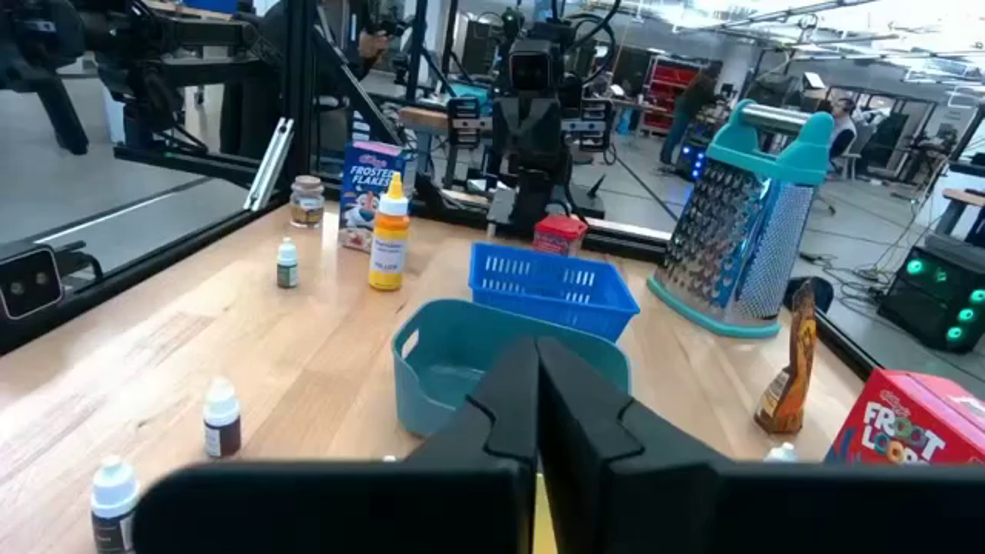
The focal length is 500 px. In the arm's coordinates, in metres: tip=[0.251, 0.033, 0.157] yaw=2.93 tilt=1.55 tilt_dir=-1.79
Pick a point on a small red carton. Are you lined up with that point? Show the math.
Small red carton: pixel (560, 233)
Where the gripper would land if lowered vertically: below the picture
Gap right in the picture ≈ 0.081 m
Gap up in the picture ≈ 0.418 m
Picture right, in the arm's axes = (cos(yaw), sin(yaw)) = (cos(2.93), sin(2.93)) = (-0.978, 0.210)
Picture up, in the arm's axes = (-sin(yaw), cos(yaw)) = (-0.210, -0.978)
Move = gap right × picture right + gap up × picture up = 0.081 × (-0.978, 0.210) + 0.418 × (-0.210, -0.978) = (-0.167, -0.392) m
New position = tip + move = (0.251, 0.033) + (-0.167, -0.392) = (0.084, -0.359) m
Length of the move = √((-0.167)² + (-0.392)²) = 0.426 m
Lined up (within 0.02 m)? 0.426 ≥ 0.02, so no
